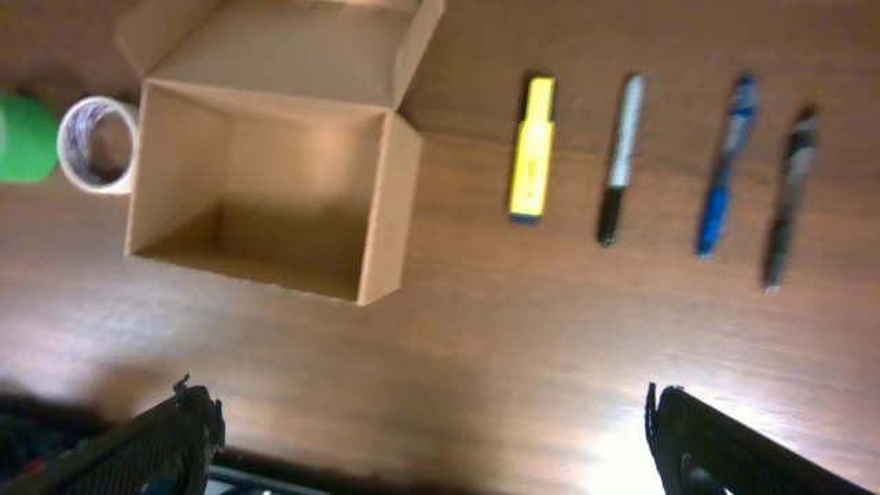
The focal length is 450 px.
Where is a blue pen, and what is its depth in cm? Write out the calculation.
Pixel: (744, 105)
Opposite edges: (706, 258), (751, 76)
Span in pixels = √((751 - 706)² + (258 - 76)²) = 187 px
Physical span ≈ 14.5 cm
Depth = focal length × physical span / span in pixels = 450 × 14.5 / 187 = 34.9 cm
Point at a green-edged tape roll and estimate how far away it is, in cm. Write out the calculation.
Pixel: (29, 125)
Opposite edges: (28, 98), (28, 182)
Span in pixels = 182 - 98 = 84 px
Physical span ≈ 8.4 cm
Depth = focal length × physical span / span in pixels = 450 × 8.4 / 84 = 45.0 cm
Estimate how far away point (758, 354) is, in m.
0.354
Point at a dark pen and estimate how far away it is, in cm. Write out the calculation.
Pixel: (802, 143)
Opposite edges: (769, 293), (810, 105)
Span in pixels = √((810 - 769)² + (293 - 105)²) = 192 px
Physical span ≈ 14.7 cm
Depth = focal length × physical span / span in pixels = 450 × 14.7 / 192 = 34.5 cm
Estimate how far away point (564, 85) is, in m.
0.368
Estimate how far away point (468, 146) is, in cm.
38.5
